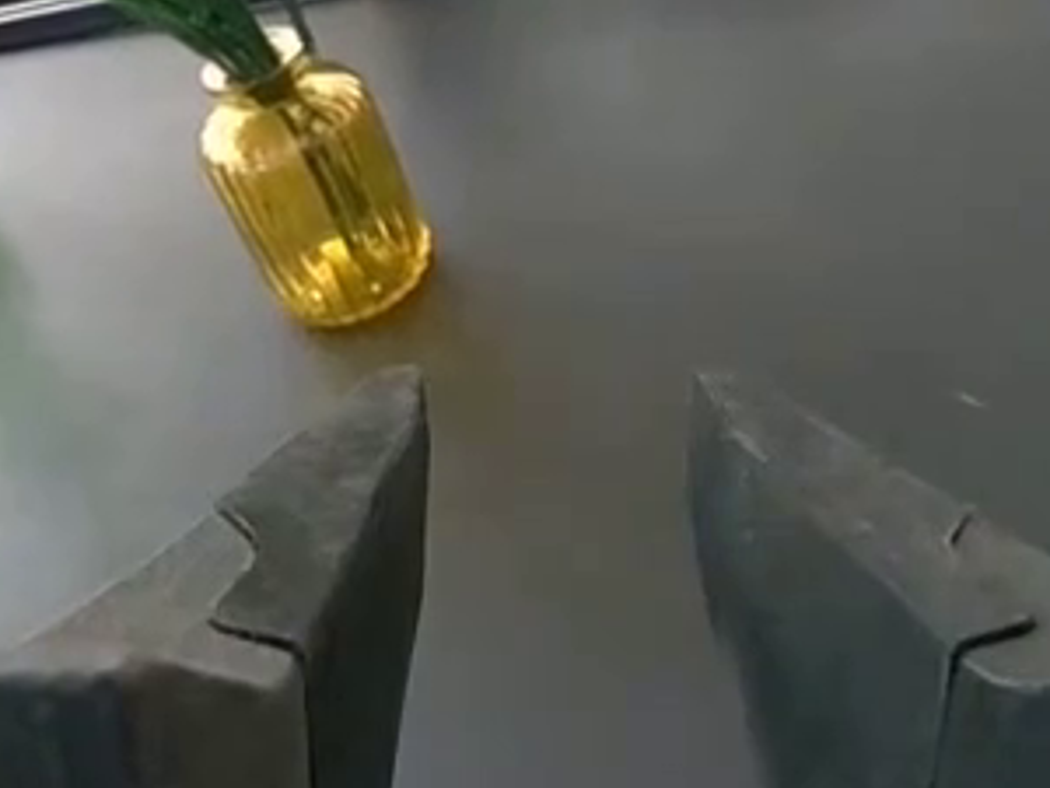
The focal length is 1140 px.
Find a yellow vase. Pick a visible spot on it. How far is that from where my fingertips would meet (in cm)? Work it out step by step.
Where the fingertips would meet: pixel (570, 429), depth ~ 11.0 cm
Yellow vase: pixel (299, 155), depth ~ 36.8 cm
Ahead = object depth - fingertip depth = 36.8 - 11.0 = 25.8 cm
Right of the fingertips ~ -6.4 cm
Down from the fingertips ~ -4.3 cm
Distance = sqrt(ahead**2 + right**2 + down**2) = sqrt(25.8**2 + (-6.4)**2 + (-4.3)**2) = 26.9 cm
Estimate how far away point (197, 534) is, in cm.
7.0
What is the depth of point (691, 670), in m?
0.27
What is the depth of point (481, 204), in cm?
44.0
